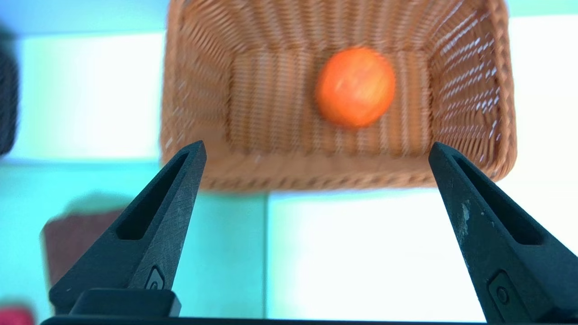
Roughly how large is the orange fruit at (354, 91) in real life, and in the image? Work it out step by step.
Actual size ≈ 7.7 cm
Opposite edges: (346, 126), (365, 47)
Size in the image = √((365 - 346)² + (126 - 47)²) = 81 px
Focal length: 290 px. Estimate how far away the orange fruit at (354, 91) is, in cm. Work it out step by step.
Depth = focal length · actual size / size in the image = 290 · 7.7 / 81 = 27.6 cm
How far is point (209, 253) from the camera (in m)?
0.32
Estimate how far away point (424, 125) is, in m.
0.31
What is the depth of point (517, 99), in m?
0.33
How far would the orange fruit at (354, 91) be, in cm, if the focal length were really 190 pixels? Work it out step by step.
Depth = focal length · actual size / size in the image = 190 · 7.7 / 81 = 18.1 cm
